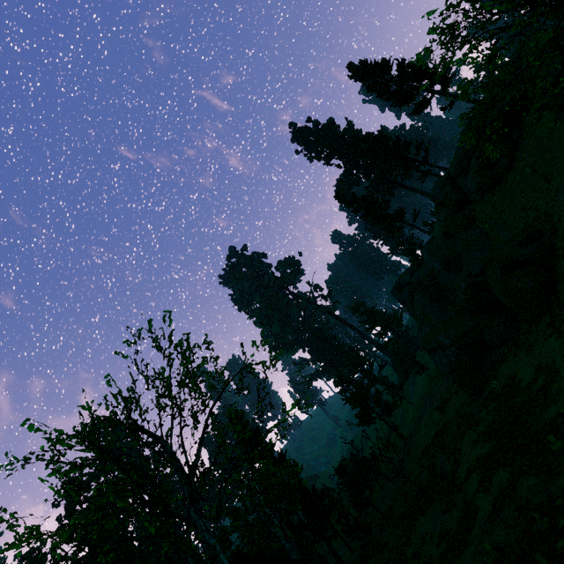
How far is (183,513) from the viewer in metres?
77.4

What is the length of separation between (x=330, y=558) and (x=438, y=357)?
4230 centimetres

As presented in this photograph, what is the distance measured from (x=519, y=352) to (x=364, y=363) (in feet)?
159

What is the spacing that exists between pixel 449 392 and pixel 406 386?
3765 cm

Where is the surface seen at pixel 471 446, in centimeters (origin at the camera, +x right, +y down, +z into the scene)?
(1109, 960, 1647)

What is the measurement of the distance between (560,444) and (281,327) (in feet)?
221

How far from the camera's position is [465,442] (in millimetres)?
17609

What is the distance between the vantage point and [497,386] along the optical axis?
723 inches

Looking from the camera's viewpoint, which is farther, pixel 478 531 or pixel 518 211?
pixel 518 211

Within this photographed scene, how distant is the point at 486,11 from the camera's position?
8.10 metres

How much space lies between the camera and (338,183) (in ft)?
209

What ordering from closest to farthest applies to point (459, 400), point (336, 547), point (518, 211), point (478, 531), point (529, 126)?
point (478, 531), point (529, 126), point (518, 211), point (459, 400), point (336, 547)

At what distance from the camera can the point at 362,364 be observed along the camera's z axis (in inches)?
2511

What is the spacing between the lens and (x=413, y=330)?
69312 mm

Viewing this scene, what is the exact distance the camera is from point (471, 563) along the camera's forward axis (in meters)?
9.71

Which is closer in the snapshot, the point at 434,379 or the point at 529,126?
the point at 529,126

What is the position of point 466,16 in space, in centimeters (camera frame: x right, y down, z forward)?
(591, -850, 902)

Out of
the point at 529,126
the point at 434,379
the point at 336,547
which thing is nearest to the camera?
the point at 529,126

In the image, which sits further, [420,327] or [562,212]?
[420,327]

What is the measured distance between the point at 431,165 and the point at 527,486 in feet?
124

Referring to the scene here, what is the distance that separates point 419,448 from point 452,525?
53.0 feet

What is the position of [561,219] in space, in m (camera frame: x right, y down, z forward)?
(16.51, -3.67, 16.64)

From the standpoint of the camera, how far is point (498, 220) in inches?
984
